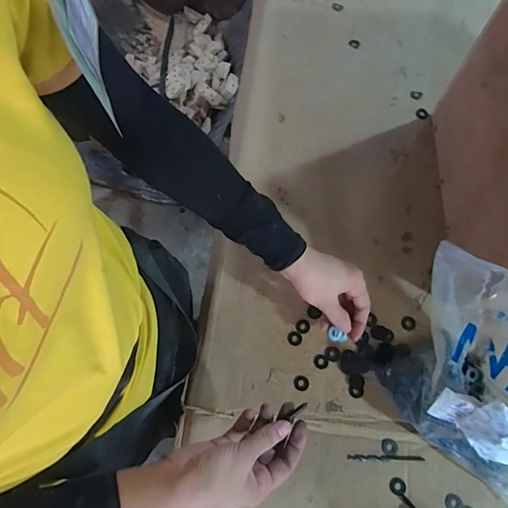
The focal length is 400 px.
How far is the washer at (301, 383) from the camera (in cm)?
51.1
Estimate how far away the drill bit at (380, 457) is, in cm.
48.7
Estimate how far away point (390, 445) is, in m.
0.488
